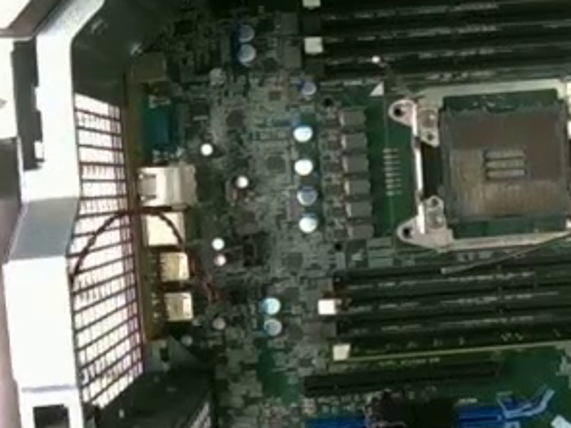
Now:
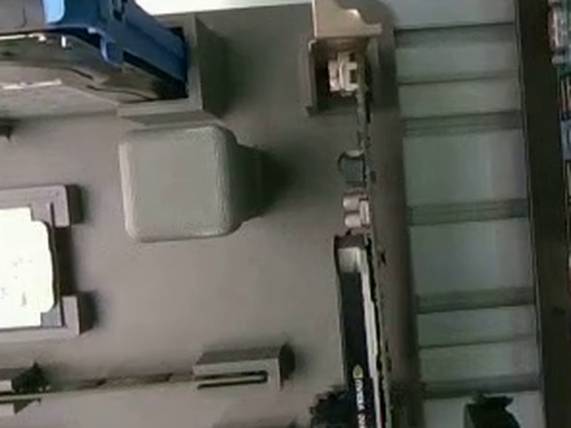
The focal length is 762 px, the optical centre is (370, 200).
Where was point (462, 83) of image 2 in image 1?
hidden
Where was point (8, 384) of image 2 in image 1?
out of view
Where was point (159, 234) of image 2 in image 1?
out of view
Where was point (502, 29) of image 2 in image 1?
hidden
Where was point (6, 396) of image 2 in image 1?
out of view
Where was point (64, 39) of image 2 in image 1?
out of view
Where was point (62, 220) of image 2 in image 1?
out of view
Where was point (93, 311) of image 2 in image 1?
out of view
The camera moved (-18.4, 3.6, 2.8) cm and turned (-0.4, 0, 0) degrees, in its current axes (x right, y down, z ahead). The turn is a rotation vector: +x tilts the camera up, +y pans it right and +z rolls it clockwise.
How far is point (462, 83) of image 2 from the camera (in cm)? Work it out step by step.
Match in image 1: hidden, so can't triangulate
Depth by eye ≈ 34.0 cm
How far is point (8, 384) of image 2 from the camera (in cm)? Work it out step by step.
Match in image 1: out of view, so can't triangulate
Depth by eye ≈ 31.1 cm
